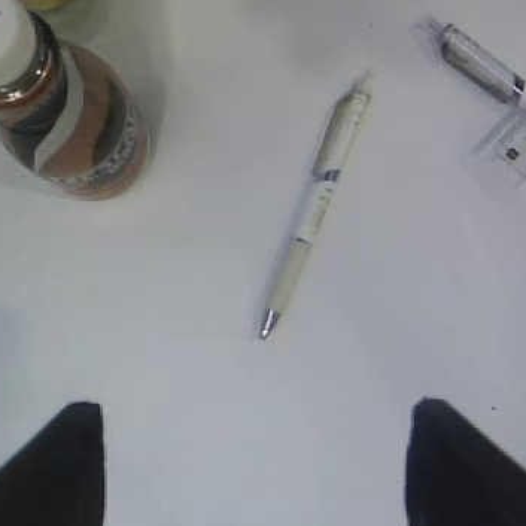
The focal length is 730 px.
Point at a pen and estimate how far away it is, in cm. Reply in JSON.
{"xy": [352, 106], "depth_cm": 37.6}
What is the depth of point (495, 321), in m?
0.37
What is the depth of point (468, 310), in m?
0.37
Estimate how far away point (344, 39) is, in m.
0.39
